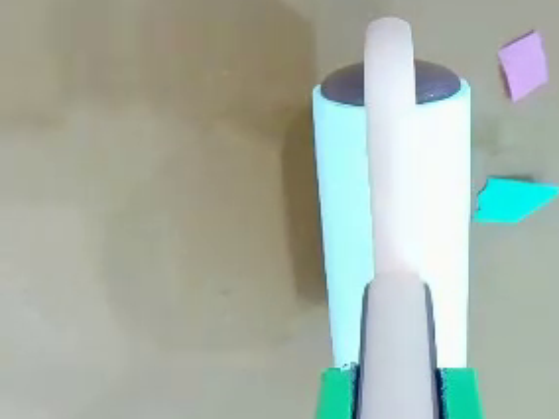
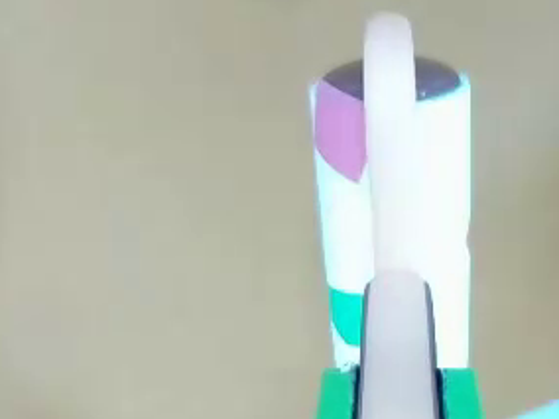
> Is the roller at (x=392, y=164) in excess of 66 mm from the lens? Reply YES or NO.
YES
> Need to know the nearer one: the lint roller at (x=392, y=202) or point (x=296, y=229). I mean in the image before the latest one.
lint roller at (x=392, y=202)
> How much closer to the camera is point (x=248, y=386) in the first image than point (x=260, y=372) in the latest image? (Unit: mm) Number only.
229
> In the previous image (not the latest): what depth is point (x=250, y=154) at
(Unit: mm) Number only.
234
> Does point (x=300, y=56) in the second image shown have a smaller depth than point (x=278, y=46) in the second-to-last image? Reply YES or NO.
NO
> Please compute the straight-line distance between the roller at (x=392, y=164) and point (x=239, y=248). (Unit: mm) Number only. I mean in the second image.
306
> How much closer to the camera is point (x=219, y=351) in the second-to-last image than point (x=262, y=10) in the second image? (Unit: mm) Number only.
147
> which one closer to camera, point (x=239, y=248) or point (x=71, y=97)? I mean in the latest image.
point (x=71, y=97)
